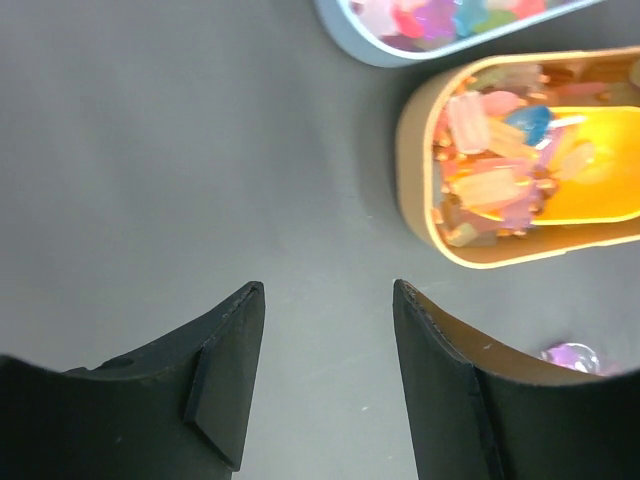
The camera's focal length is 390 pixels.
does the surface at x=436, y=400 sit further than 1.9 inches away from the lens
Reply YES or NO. YES
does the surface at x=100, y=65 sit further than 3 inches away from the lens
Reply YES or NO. YES
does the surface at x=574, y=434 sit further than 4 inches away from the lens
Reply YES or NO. NO
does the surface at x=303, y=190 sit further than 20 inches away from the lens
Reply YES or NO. NO
